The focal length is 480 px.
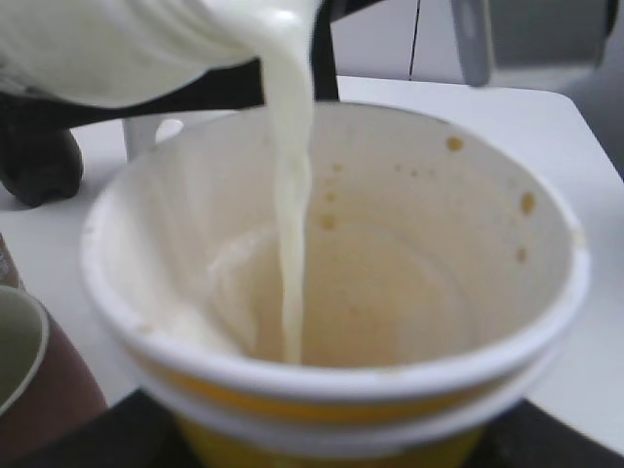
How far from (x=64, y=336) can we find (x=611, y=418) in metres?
0.25

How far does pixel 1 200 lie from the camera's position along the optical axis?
38.0 cm

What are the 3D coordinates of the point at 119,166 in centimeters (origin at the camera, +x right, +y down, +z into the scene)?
(-16.9, -4.5, 42.3)

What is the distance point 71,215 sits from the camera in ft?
1.19

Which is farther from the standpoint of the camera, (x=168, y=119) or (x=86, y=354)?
(x=168, y=119)

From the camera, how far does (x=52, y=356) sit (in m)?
0.16

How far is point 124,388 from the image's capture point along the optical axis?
242 mm

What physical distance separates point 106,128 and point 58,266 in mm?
215

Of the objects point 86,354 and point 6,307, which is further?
point 86,354

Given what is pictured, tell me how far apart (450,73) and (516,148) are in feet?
0.67

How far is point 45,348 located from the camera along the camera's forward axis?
15.8 cm

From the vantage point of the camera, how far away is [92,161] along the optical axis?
0.43 metres

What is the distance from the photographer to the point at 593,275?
0.33 m

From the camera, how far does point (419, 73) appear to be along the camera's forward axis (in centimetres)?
65.9

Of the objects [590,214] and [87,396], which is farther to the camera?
[590,214]

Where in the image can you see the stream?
[292,223]

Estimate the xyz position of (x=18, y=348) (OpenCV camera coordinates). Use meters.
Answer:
(-0.113, 0.050, 0.186)

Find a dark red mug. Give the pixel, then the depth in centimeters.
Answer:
[30,380], 14.9 centimeters

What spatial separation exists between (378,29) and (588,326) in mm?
488

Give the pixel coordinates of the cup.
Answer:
(390, 292)
